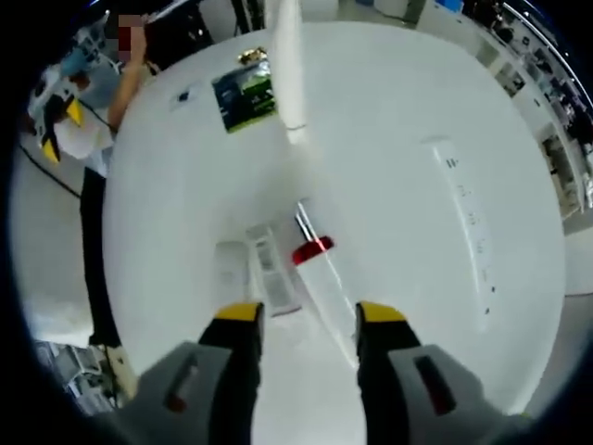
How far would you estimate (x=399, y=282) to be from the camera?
18.5 centimetres

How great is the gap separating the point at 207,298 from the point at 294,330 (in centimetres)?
10.3

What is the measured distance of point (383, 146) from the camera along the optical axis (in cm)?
21.9

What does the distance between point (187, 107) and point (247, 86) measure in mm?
114

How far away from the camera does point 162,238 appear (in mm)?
198

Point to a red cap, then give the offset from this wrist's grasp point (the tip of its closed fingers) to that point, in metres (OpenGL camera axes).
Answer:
[313,249], offset (-0.007, 0.029, -0.032)

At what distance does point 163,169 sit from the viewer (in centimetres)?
22.0

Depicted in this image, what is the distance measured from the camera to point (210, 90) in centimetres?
25.2

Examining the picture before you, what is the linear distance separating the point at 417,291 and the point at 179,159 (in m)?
0.35

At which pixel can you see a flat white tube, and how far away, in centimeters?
(271,271), 16.4 centimeters

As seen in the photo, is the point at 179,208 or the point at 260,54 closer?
the point at 179,208

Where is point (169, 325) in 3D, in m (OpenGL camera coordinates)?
(-0.181, -0.140, -0.173)

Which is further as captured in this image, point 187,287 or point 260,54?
point 260,54

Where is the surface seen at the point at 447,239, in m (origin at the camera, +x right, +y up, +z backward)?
(0.172, -0.026, -0.193)

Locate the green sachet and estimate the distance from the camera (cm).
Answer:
[245,96], 24.1 cm

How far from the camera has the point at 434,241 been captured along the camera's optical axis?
0.633 ft

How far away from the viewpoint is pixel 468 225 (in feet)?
0.64

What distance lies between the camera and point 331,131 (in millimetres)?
224

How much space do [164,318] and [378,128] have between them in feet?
1.24

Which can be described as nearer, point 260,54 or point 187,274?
point 187,274
